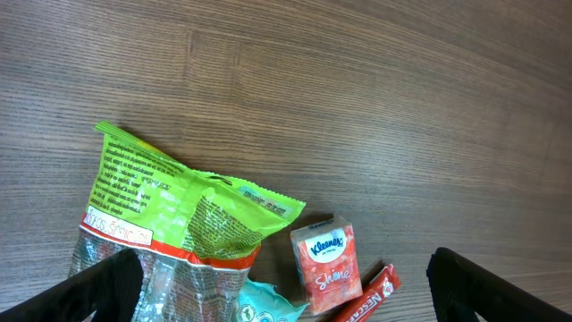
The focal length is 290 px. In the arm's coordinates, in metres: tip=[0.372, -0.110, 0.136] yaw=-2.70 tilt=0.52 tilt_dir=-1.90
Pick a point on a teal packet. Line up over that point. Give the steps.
Teal packet: at (263, 307)
Spot straight below the gripper: (225, 197)
Offset right in the picture ≈ 0.031 m
Offset up in the picture ≈ -0.094 m
Picture right, in the arm's axes = (cos(yaw), sin(yaw)) = (cos(-2.70), sin(-2.70)) = (-0.904, -0.427)
Picture up, in the arm's axes = (-sin(yaw), cos(yaw)) = (0.427, -0.904)
Move = offset right × picture right + offset up × picture up = 0.031 × (-0.904, -0.427) + (-0.094) × (0.427, -0.904) = (-0.068, 0.072) m
Target = tip + move = (0.372, -0.110) + (-0.068, 0.072) = (0.304, -0.038) m
Distance to move = √((-0.068)² + 0.072²) = 0.099 m
Lined up already (within 0.02 m)? 0.099 ≥ 0.02, so no
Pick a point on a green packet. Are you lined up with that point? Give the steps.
Green packet: at (193, 215)
Spot straight below the gripper: (225, 197)
Offset right in the picture ≈ -0.022 m
Offset up in the picture ≈ -0.009 m
Picture right, in the arm's axes = (cos(yaw), sin(yaw)) = (cos(-2.70), sin(-2.70)) = (-0.904, -0.427)
Picture up, in the arm's axes = (-sin(yaw), cos(yaw)) = (0.427, -0.904)
Move = offset right × picture right + offset up × picture up = -0.022 × (-0.904, -0.427) + (-0.009) × (0.427, -0.904) = (0.016, 0.018) m
Target = tip + move = (0.372, -0.110) + (0.016, 0.018) = (0.388, -0.092) m
Distance to move = √(0.016² + 0.018²) = 0.024 m
Lined up (within 0.02 m)? 0.024 ≥ 0.02, so no
